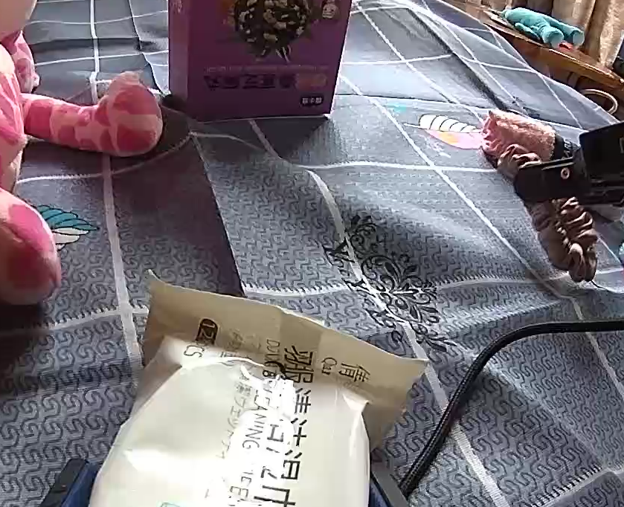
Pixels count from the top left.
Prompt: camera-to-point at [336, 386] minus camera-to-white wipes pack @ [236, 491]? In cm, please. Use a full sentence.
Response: The extra depth of the point at [336, 386] over the white wipes pack @ [236, 491] is 3.1 cm.

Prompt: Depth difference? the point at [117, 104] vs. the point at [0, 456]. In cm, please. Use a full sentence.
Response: The additional distance from the camera to the point at [117, 104], beyond the point at [0, 456], is 11.4 cm.

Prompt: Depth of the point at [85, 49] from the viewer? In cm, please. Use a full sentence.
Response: The estimated depth of the point at [85, 49] from the camera is 42.9 cm.

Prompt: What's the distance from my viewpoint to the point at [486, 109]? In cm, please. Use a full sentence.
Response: The point at [486, 109] appears at a camera distance of 40.6 cm.

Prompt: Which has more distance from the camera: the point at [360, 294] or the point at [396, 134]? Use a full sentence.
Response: Of the point at [396, 134] and the point at [360, 294], the camera is farther from the point at [396, 134].

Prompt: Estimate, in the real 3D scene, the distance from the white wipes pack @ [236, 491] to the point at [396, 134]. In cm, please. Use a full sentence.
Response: The Euclidean distance from the white wipes pack @ [236, 491] to the point at [396, 134] measures 27.2 cm.

